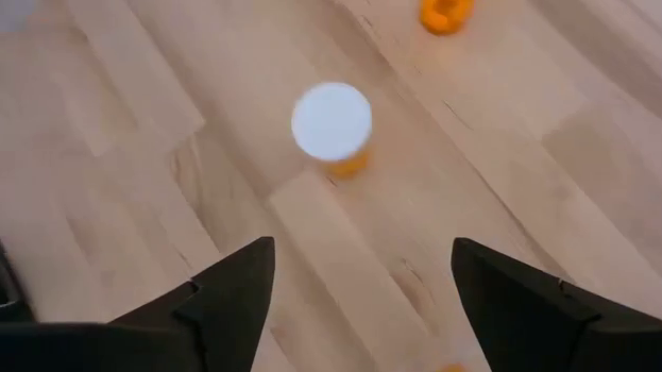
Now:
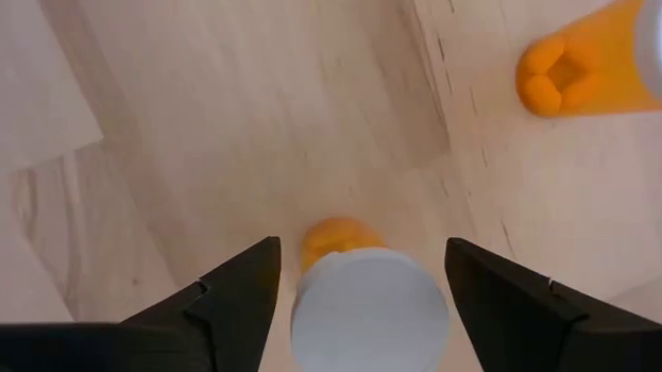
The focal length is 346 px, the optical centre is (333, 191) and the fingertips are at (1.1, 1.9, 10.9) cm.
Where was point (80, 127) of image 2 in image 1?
[195, 119]
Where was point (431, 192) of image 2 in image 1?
[391, 98]
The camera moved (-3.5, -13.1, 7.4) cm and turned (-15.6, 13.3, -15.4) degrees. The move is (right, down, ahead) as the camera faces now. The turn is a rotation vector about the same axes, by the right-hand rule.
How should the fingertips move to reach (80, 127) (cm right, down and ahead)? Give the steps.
Match in image 1: (195, 119)
Lens distortion: small
With the camera's turn undone = (195, 119) rotated by (15.6, -13.3, 15.4) degrees = (112, -64)
Parallax in y = -64 - 127 = -191 px
Pixels from centre = -64 - 191 = -255 px
Depth = (focal length * move down - pixels from centre * move ahead) / parallax = (346 * (-13.1) - (-255) * 7.4) / (-191) = (-4532.6 - (-1887)) / (-191) = -2645.6 / (-191) = 13.9 cm
Right of the camera = (x - centre x) * depth / focal length = (80 - 333) * 13.9 / 346 = -10.2 cm
Down from the camera = (y - centre y) * depth / focal length = (127 - 191) * 13.9 / 346 = -2.6 cm
From the fingertips = (right, down, depth) - fingertips = (-10.2, -2.6, 13.9) - (1.1, 1.9, 10.9) = (-11.3, -4.5, 3.0) cm
Is that point where the fingertips would close? no
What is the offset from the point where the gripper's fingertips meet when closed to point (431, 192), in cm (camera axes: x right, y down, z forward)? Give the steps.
Match in image 1: (391, 98)
Lens distortion: small
With the camera's turn undone = (391, 98) rotated by (15.6, -13.3, 15.4) degrees = (351, 1)
Parallax in y = 1 - 192 = -191 px
Pixels from centre = 1 - 191 = -190 px
Depth = (focal length * move down - pixels from centre * move ahead) / parallax = (346 * (-13.1) - (-190) * 7.4) / (-191) = (-4532.6 - (-1406)) / (-191) = -3126.6 / (-191) = 16.4 cm
Right of the camera = (x - centre x) * depth / focal length = (431 - 333) * 16.4 / 346 = 4.6 cm
Down from the camera = (y - centre y) * depth / focal length = (192 - 191) * 16.4 / 346 = 0.0 cm
From the fingertips = (right, down, depth) - fingertips = (4.6, 0.0, 16.4) - (1.1, 1.9, 10.9) = (3.5, -1.9, 5.5) cm
Is that point where the fingertips would close? no
